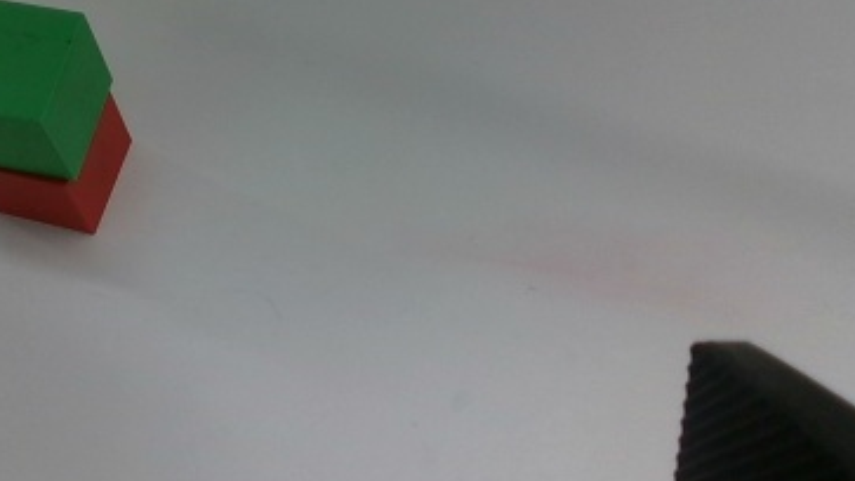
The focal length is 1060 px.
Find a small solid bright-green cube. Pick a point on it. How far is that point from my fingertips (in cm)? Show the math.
Where the fingertips would meet: pixel (339, 432), depth ≈ 11.9 cm
Small solid bright-green cube: pixel (20, 78), depth ≈ 39.9 cm
Forward = object depth − fingertip depth = 39.9 − 11.9 = 28.0 cm
Right of the fingertips ≈ -10.3 cm
Down from the fingertips ≈ -5.7 cm
Distance = √(forward² + right² + down²) = √(28.0² + (-10.3)² + (-5.7)²) = 30.4 cm
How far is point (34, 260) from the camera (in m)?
0.464
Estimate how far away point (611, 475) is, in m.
0.404
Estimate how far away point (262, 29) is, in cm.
51.8
